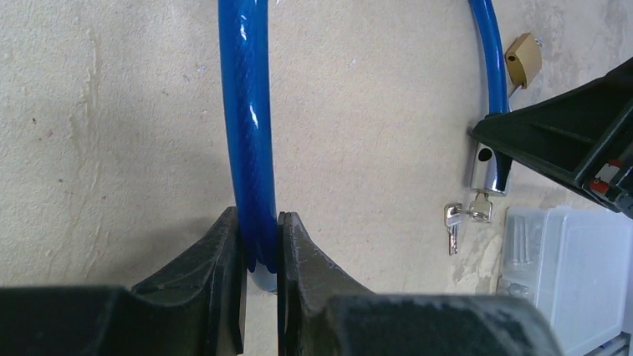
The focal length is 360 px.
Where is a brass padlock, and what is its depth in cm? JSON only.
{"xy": [523, 55], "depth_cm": 29.7}
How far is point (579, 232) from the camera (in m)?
0.313
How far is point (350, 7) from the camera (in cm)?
20.2
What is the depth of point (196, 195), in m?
0.159
